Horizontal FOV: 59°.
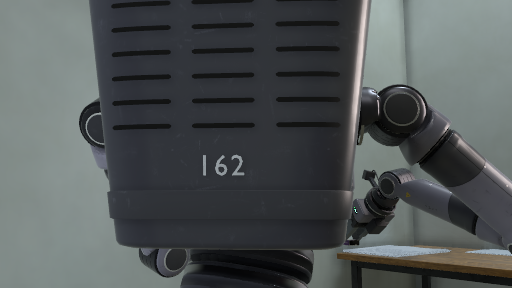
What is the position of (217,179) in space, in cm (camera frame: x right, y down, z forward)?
(-4.2, 3.9, 49.3)

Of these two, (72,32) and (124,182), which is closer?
(124,182)

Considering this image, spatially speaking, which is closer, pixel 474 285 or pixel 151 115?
pixel 151 115

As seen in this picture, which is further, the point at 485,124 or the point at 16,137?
the point at 485,124

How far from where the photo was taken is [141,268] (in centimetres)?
104.9

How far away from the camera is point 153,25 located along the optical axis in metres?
0.501

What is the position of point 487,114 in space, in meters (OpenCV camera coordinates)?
(0.831, -0.106, 1.627)

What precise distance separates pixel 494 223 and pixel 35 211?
2.793 ft

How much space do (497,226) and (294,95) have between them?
0.464m

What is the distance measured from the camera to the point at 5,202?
88.3cm

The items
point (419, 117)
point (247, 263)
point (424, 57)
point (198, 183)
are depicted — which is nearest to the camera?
point (198, 183)

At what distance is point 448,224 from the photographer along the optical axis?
1.699 m

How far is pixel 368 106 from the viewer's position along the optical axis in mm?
736

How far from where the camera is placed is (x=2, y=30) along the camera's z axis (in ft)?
2.993

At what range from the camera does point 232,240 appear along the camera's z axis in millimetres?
491

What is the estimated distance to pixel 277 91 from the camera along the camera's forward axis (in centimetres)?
48.9

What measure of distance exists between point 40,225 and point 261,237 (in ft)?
2.038

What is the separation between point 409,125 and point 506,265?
2.166 ft

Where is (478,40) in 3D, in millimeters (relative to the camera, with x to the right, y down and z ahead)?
(823, -383, 1677)

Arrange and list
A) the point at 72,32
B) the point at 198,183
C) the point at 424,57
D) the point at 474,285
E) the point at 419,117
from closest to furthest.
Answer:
the point at 198,183 < the point at 419,117 < the point at 72,32 < the point at 474,285 < the point at 424,57

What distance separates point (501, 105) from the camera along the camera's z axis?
1593mm

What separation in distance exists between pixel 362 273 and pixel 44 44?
47.76 inches

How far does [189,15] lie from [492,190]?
1.773 ft
